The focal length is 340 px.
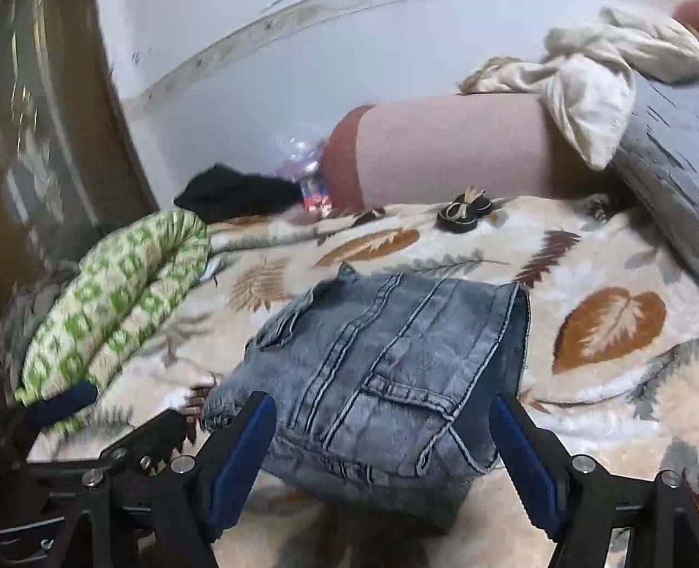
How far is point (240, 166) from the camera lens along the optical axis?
109.0cm

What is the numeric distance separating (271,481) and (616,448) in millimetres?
275

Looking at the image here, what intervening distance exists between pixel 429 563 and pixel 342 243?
19.53 inches

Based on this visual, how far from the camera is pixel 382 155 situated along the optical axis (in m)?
0.653

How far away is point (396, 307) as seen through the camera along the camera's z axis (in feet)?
0.872

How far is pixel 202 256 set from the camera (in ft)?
2.040

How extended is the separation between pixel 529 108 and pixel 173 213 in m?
0.719

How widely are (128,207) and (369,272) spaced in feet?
3.643

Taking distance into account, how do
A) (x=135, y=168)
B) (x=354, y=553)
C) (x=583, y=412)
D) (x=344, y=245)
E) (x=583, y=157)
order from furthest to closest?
(x=135, y=168) → (x=344, y=245) → (x=583, y=157) → (x=583, y=412) → (x=354, y=553)

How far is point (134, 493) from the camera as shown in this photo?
63 millimetres

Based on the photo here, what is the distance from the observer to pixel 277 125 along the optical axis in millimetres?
968

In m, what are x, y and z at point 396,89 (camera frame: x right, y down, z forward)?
(0.115, -0.532, 0.804)

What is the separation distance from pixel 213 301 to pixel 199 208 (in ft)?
1.330

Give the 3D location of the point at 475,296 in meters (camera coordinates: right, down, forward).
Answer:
(0.102, 0.009, 0.260)

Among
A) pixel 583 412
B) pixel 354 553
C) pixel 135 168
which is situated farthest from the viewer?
pixel 135 168

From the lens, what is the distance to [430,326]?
0.804 feet

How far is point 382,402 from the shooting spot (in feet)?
0.651

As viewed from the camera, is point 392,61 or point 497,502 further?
point 392,61

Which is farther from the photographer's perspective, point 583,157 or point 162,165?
point 162,165

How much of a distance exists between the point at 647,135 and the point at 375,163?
514 millimetres

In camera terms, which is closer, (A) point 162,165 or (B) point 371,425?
(B) point 371,425

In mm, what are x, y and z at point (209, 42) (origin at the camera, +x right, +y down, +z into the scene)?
(-481, -806, 838)

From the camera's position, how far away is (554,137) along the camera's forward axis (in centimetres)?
50.5
